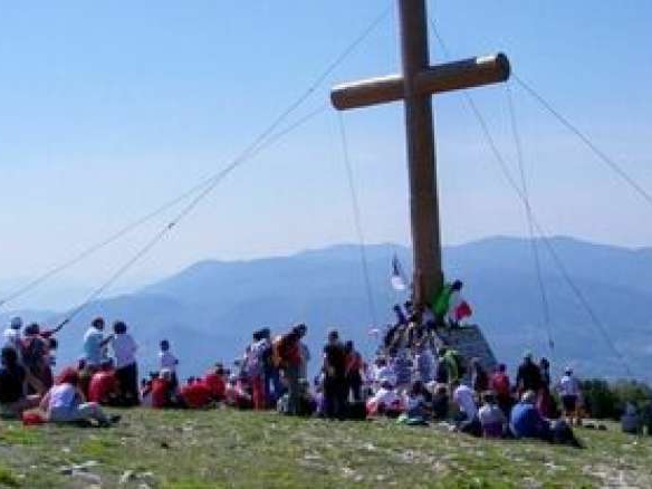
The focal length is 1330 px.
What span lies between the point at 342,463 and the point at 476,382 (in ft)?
38.5

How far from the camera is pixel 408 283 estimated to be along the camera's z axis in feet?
123

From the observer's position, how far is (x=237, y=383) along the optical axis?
3325cm

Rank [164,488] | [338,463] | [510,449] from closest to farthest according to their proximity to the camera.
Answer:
[164,488], [338,463], [510,449]

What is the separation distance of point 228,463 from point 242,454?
1290 millimetres

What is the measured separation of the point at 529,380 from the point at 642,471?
9319 millimetres

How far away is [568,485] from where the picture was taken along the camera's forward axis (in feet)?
66.6

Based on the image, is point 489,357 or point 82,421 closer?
point 82,421

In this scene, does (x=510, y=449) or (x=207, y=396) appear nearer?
(x=510, y=449)

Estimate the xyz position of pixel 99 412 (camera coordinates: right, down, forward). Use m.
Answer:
(-4.10, 3.05, 24.15)

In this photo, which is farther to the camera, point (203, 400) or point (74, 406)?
point (203, 400)

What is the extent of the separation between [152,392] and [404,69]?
10966mm

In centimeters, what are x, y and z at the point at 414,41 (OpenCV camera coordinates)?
(235, -537, 3532)

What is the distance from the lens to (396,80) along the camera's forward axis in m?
35.3

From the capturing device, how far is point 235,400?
32653 mm

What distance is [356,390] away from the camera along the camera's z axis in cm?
3041

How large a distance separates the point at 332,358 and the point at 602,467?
25.7 ft

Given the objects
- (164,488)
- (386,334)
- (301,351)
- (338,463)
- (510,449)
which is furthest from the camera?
(386,334)

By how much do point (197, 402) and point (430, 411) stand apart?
5581mm

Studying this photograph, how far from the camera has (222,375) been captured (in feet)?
111

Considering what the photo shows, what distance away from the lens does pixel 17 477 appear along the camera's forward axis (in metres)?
16.3

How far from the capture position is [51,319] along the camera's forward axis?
6979 cm

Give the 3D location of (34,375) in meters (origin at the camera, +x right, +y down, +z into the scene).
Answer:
(-6.18, 2.78, 28.22)
